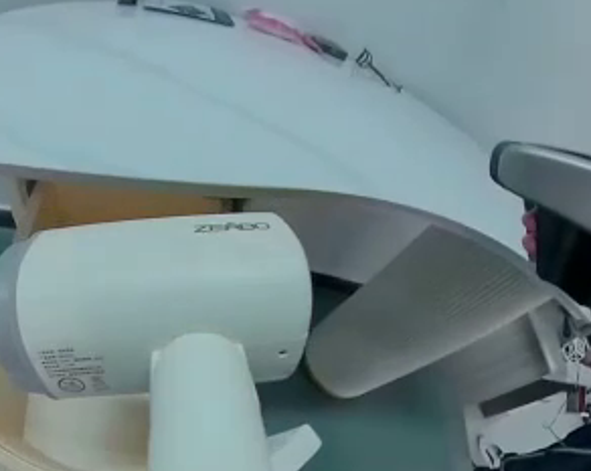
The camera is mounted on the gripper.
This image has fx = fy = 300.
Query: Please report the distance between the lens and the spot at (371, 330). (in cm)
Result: 85.4 cm
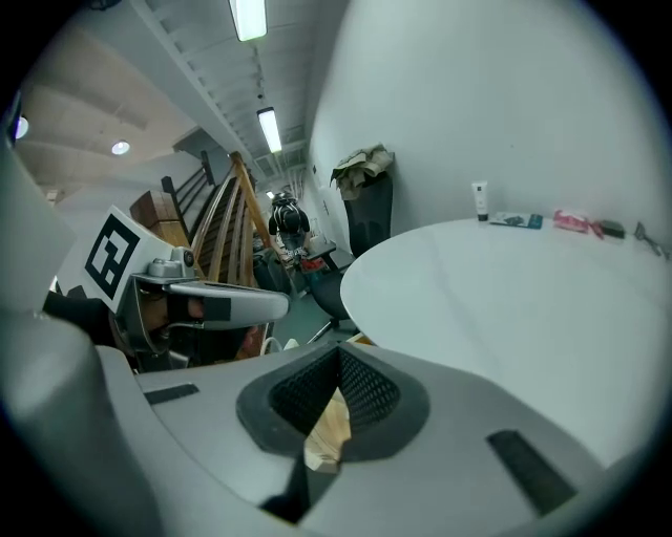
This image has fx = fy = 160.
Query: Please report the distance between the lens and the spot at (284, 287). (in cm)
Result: 206.9 cm
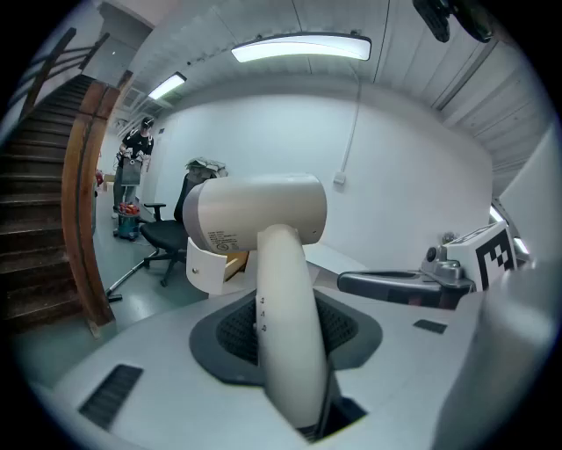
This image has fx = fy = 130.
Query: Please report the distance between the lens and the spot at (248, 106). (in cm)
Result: 124.5 cm
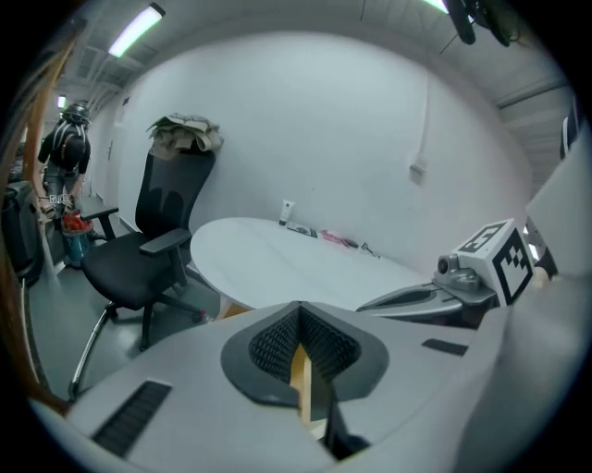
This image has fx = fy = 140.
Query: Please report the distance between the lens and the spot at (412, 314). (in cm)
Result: 9.0 cm
